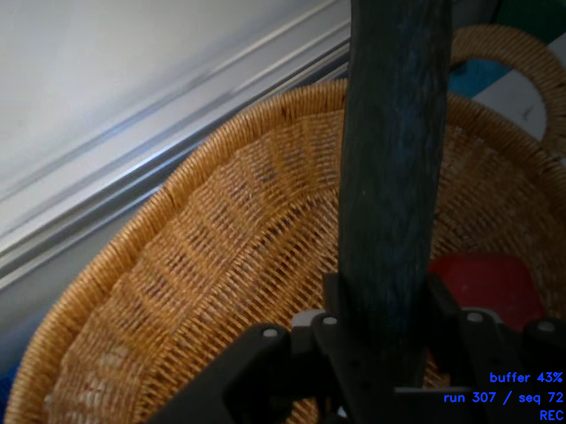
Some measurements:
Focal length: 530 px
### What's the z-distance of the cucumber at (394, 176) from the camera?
149 mm or so.

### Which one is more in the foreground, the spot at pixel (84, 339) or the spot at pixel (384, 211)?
It looks like the spot at pixel (384, 211) is nearer.

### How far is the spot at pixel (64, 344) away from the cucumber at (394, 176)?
~252 mm

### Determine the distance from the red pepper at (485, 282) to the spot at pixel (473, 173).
The distance is about 93 mm.

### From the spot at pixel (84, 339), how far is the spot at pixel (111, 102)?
Somewhere around 248 mm.

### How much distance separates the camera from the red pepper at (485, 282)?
Approximately 307 mm.

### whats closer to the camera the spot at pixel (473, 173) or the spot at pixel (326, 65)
The spot at pixel (473, 173) sits closer.

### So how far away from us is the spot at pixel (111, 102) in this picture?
Somewhere near 497 mm.

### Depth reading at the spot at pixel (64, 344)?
Approximately 321 mm.

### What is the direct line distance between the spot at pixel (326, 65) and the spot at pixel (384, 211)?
Around 426 mm, point to point.

